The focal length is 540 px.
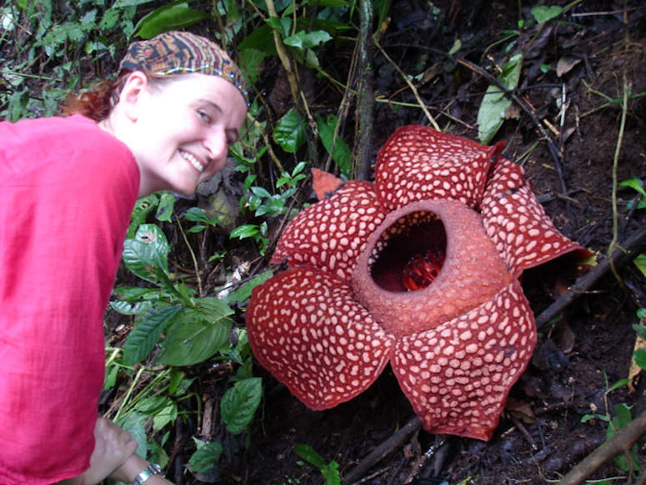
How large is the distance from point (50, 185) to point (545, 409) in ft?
5.01

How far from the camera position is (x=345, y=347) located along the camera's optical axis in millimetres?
1700

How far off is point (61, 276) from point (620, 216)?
1.74 metres

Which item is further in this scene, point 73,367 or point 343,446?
point 343,446

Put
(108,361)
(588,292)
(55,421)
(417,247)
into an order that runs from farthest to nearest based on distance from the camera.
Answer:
(108,361) > (417,247) > (588,292) > (55,421)

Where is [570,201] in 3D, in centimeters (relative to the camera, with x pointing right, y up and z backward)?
(91, 15, -197)

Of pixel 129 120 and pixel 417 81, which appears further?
pixel 417 81

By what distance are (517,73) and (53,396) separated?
210 cm

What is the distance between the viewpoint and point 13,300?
1242 mm

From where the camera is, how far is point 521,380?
171 centimetres

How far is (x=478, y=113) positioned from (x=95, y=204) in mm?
1703

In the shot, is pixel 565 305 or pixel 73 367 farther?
pixel 565 305

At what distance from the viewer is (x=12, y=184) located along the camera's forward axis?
1261mm

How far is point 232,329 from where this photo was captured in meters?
2.38

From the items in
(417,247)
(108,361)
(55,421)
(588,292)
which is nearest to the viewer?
(55,421)

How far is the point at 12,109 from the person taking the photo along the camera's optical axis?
139 inches

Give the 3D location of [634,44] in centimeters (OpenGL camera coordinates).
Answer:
(118, 75, -204)

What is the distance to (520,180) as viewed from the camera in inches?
66.7

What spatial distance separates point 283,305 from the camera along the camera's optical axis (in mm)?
1843

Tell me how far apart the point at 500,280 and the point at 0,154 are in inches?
54.1

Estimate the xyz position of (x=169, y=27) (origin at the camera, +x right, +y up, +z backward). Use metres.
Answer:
(-0.75, 1.05, -2.64)

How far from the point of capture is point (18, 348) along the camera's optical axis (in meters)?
1.21

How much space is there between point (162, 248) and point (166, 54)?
0.73 meters
